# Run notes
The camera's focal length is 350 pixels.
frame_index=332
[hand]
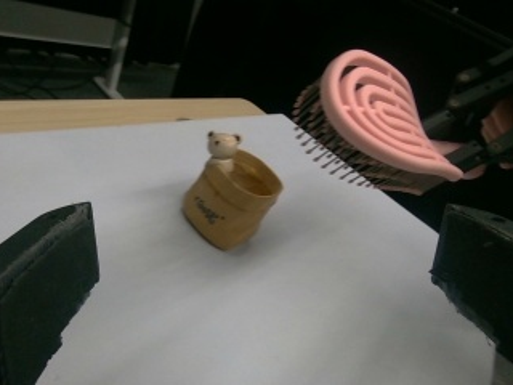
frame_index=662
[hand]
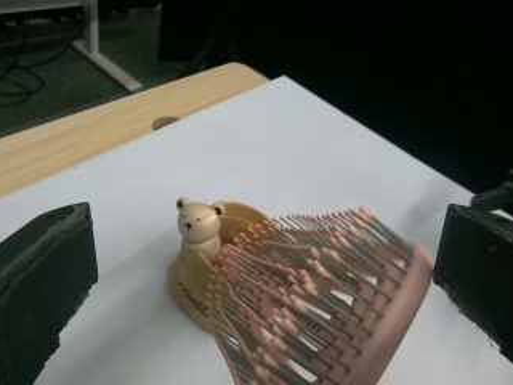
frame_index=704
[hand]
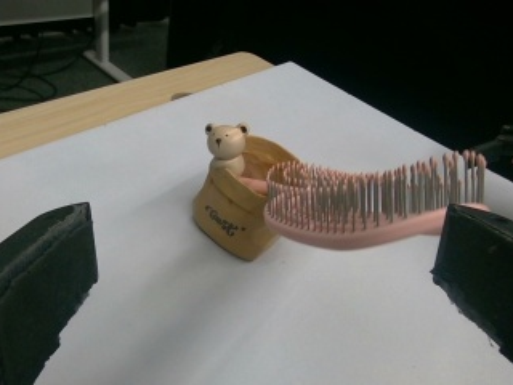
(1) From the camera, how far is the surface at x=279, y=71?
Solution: 24.0 inches
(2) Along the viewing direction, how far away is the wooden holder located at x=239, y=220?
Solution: 10.5 inches
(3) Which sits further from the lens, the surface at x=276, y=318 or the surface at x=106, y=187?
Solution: The surface at x=106, y=187
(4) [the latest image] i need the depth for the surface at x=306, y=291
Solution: 11.6 inches
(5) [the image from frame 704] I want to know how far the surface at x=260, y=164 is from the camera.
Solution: 12.1 inches
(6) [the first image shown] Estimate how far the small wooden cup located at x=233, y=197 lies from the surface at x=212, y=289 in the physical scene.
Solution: 3.3 inches
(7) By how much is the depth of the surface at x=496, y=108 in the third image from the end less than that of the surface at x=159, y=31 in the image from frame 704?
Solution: 78.2 inches
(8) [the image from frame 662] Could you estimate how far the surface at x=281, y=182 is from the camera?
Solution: 16.4 inches
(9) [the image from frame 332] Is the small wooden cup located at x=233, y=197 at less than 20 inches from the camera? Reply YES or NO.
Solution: YES
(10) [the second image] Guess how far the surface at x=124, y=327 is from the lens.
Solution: 9.9 inches
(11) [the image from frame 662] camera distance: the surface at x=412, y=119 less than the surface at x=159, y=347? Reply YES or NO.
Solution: NO
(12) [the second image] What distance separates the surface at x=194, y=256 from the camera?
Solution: 8.9 inches
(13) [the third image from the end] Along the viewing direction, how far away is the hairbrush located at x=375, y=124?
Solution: 7.1 inches
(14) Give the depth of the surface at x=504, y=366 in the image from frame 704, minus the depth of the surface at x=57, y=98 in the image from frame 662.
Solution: -45.0 inches
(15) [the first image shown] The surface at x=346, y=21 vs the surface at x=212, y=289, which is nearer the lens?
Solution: The surface at x=212, y=289
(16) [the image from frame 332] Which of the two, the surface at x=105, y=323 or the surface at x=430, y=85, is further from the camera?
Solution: The surface at x=430, y=85
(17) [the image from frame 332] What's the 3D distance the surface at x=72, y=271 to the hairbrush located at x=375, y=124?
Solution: 6.1 inches
